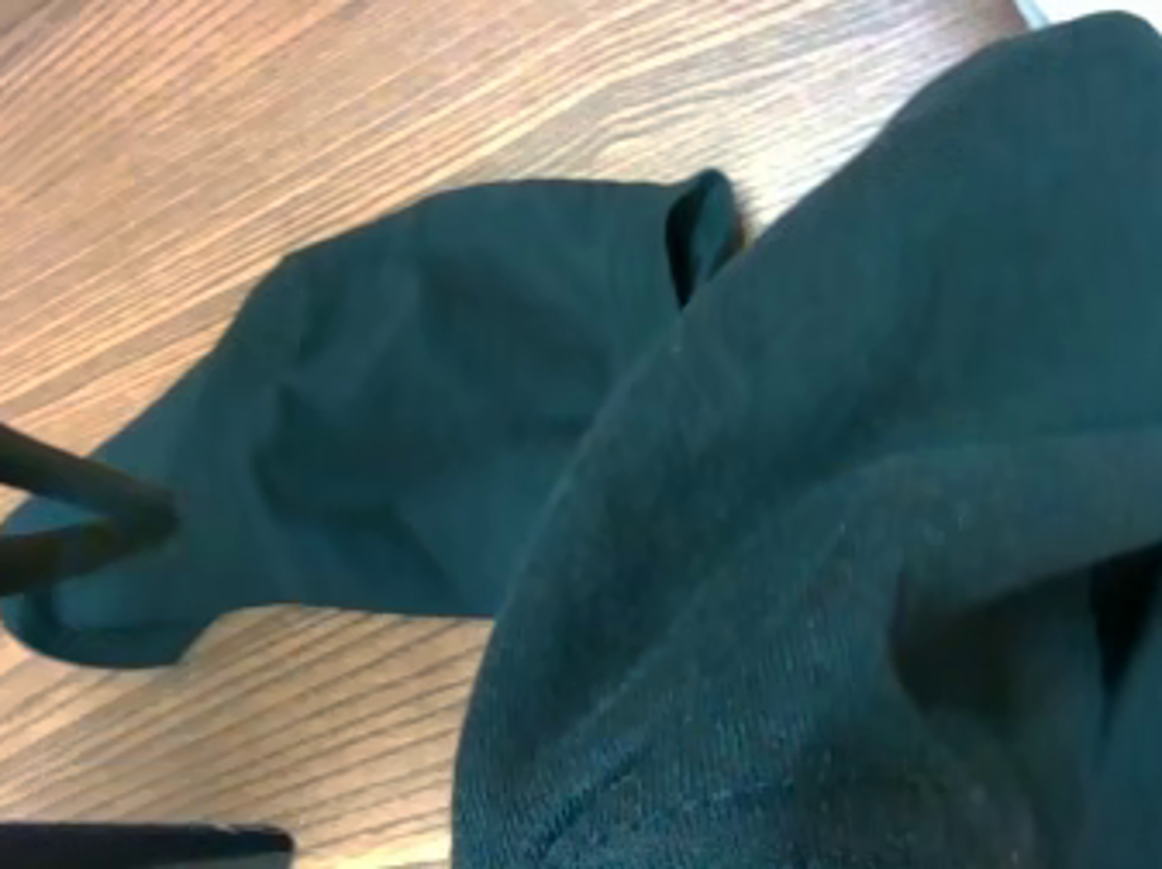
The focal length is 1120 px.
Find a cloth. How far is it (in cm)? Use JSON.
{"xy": [363, 436], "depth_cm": 35.7}
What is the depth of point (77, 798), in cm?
44.1
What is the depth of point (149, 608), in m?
0.41
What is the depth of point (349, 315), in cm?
36.5
